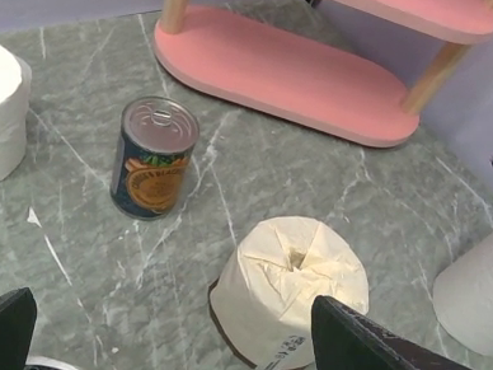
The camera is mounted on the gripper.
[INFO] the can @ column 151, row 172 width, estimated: 7 centimetres
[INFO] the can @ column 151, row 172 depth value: 47 centimetres
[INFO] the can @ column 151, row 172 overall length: 12 centimetres
